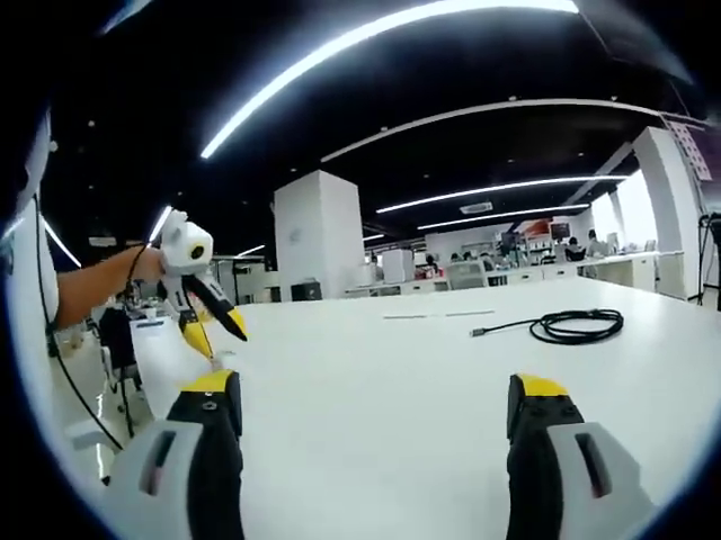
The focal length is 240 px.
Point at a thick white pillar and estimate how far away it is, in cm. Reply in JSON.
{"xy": [318, 236], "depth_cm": 349.6}
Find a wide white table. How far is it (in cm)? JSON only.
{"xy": [372, 394], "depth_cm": 22.3}
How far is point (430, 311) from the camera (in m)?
0.68
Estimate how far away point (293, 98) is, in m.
1.98
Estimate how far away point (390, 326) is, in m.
0.55
